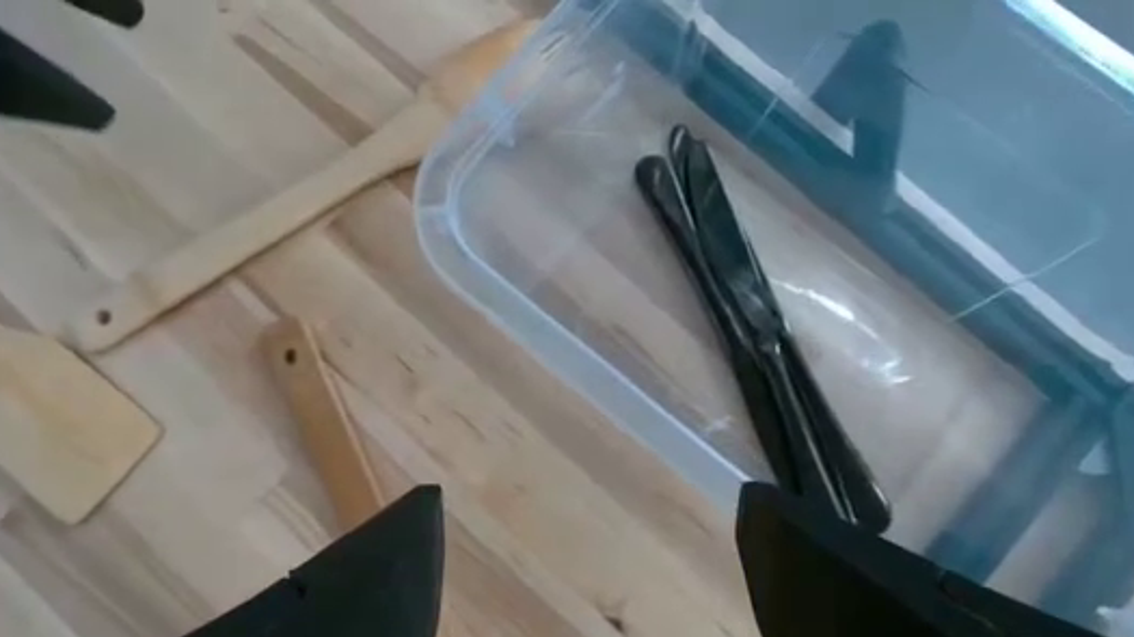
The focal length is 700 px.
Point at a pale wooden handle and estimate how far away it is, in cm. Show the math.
Position in the image: (156, 290)
Endpoints: (72, 341), (443, 115)
Size in pixels = sqrt((443 - 72)^2 + (341 - 115)^2) = 434 px
True size ≈ 22.0 cm
Distance = focal length * true size / size in pixels = 700 * 22.0 / 434 = 35.5 cm
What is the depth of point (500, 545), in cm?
34.0
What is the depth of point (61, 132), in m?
0.37
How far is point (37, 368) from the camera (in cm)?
34.8
